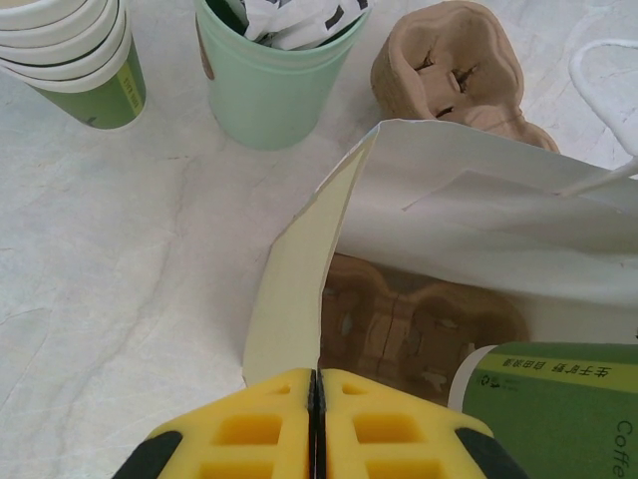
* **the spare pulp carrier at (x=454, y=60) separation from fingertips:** 13.6 inches
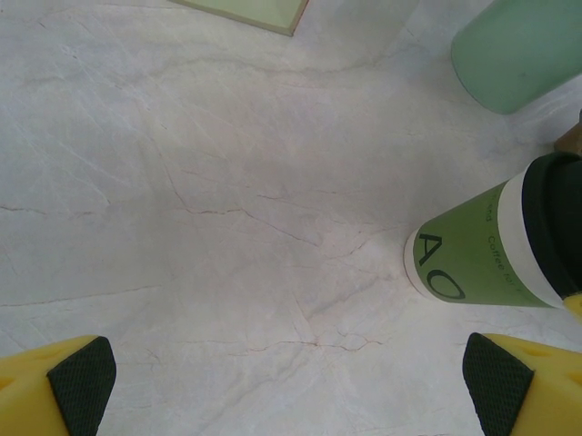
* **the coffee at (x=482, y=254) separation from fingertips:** 6.0 inches
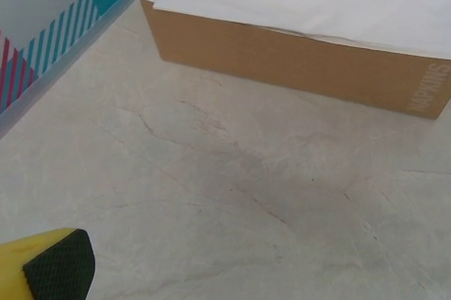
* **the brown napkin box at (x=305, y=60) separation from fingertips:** 6.2 inches
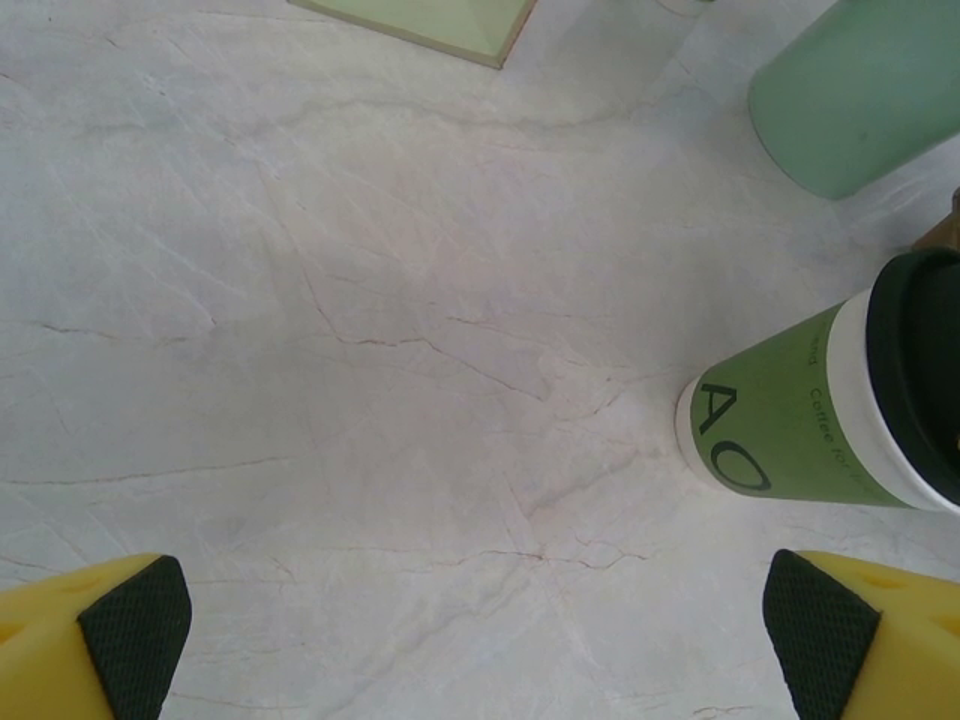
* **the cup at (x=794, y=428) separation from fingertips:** 6.7 inches
